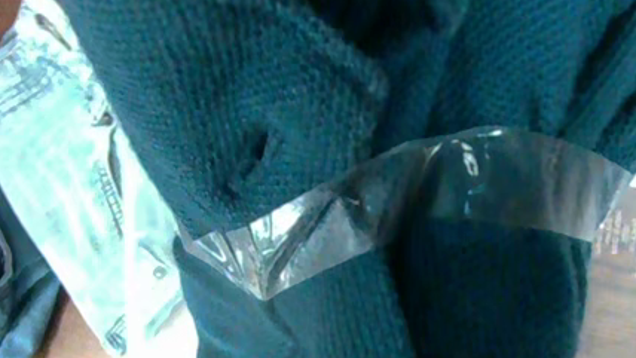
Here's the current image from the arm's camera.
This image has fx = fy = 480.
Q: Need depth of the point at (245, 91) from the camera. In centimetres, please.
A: About 8.6cm
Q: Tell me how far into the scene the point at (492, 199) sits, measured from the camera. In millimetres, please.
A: About 91mm
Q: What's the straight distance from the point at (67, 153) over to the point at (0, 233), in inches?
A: About 3.8in
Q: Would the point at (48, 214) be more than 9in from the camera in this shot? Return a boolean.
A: True
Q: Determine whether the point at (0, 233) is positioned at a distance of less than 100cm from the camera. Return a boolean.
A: True
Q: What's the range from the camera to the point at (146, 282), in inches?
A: About 13.5in
